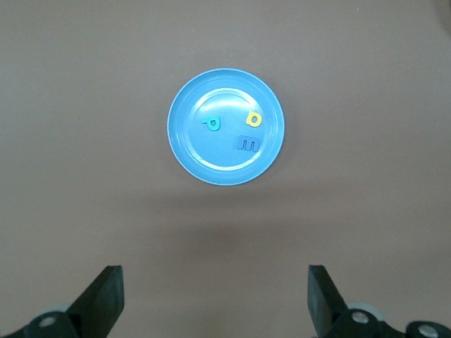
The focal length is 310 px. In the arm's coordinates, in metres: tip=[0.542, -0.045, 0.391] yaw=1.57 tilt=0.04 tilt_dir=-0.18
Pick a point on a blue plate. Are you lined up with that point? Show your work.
Blue plate: pixel (226, 120)
Going straight down, the gripper lands at: (232, 160)
Error right in the image ~ -0.009 m
Error up in the image ~ 0.071 m
Image right, in the arm's axes = (cos(yaw), sin(yaw)) = (cos(1.57), sin(1.57)) = (0.001, 1.000)
Image up, in the arm's axes = (-sin(yaw), cos(yaw)) = (-1.000, 0.001)
Move = error right * image right + error up * image up = -0.009 * (0.001, 1.000) + 0.071 * (-1.000, 0.001) = (-0.071, -0.009) m
Goal = tip + move = (0.542, -0.045) + (-0.071, -0.009) = (0.471, -0.054) m
Distance to move = sqrt((-0.071)**2 + (-0.009)**2) = 0.072 m
Lined up (within 0.02 m)? 0.072 >= 0.02, so no
